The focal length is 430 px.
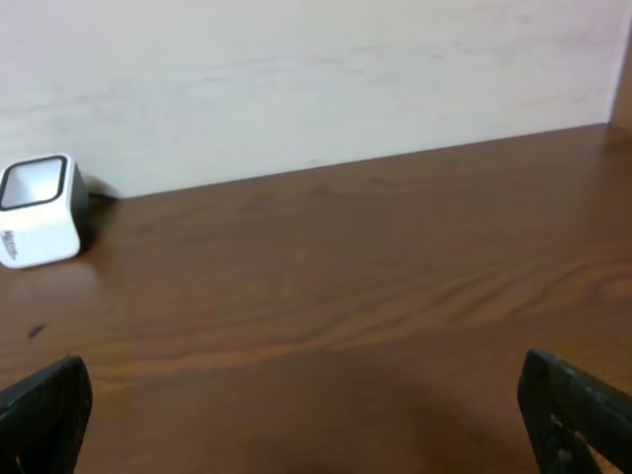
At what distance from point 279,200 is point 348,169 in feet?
0.398

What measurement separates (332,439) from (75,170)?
43.4cm

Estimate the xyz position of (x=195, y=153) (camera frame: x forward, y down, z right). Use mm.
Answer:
(572, -114, -164)

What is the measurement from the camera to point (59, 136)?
53.2cm

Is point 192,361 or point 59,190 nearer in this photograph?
point 192,361

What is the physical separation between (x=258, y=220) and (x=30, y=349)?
0.257 metres

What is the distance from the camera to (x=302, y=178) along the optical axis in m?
0.585

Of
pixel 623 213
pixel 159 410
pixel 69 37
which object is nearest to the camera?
pixel 159 410

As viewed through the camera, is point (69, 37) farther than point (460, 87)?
No

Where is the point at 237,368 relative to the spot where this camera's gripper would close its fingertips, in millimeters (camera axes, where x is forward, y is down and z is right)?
(217, 62, -53)

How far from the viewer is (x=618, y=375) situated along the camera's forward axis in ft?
0.922

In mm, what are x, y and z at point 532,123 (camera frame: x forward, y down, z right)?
(629, -165, 313)

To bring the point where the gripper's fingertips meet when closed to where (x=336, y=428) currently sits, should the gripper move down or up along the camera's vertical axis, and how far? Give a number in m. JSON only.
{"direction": "down", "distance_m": 0.084}

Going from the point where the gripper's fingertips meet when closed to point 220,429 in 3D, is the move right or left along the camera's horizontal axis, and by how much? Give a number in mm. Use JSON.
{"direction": "left", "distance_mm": 57}

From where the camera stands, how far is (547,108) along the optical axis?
0.621 m

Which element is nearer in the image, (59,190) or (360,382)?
(360,382)

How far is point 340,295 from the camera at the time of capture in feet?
1.221

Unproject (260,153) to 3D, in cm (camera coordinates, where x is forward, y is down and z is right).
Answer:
(58.6, -11.5, -7.8)

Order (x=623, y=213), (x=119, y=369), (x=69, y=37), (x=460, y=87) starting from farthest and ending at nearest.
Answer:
(x=460, y=87), (x=69, y=37), (x=623, y=213), (x=119, y=369)

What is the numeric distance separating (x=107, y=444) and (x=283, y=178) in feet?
1.310

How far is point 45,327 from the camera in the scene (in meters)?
0.370

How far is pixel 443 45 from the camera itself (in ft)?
1.816

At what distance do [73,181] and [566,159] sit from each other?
1.995 feet

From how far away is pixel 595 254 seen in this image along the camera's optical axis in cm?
38.8

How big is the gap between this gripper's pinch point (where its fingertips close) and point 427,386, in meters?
0.216

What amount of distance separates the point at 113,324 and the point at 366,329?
0.218 m

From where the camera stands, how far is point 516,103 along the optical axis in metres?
0.610
